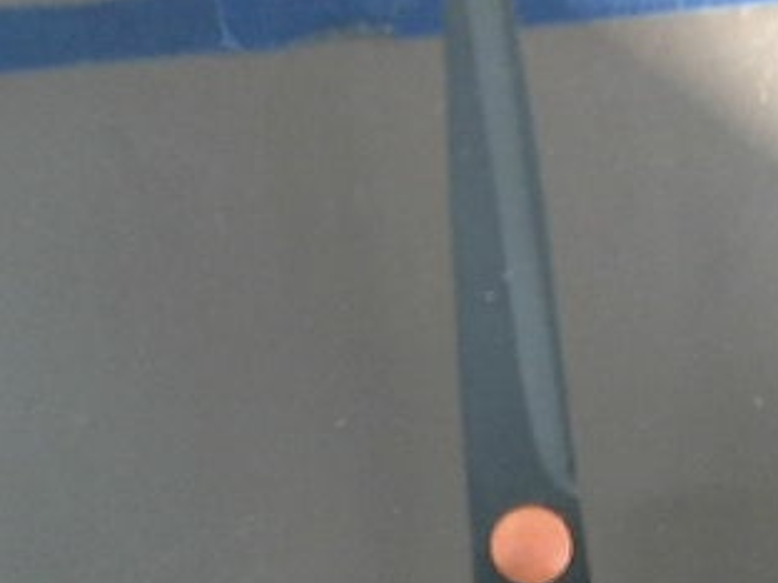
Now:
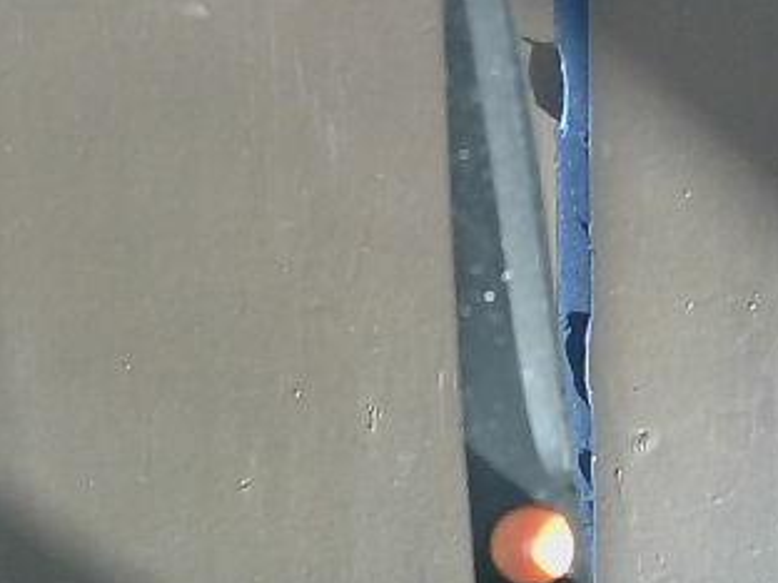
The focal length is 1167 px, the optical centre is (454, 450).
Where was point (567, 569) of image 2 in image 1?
moved
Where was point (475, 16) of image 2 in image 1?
moved
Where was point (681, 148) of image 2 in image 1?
out of view
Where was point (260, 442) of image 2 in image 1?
out of view
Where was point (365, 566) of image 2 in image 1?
out of view
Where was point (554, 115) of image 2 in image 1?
out of view
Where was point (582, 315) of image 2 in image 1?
out of view
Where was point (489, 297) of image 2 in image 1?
moved
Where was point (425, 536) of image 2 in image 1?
out of view
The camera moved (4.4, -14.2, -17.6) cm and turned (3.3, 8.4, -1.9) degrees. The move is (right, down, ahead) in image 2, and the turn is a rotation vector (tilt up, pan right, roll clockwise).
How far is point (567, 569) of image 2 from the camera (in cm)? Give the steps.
Match in image 1: it moved, so can't triangulate
Depth ≈ 14.1 cm
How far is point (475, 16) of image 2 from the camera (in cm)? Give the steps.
Match in image 1: it moved, so can't triangulate
Depth ≈ 14.5 cm
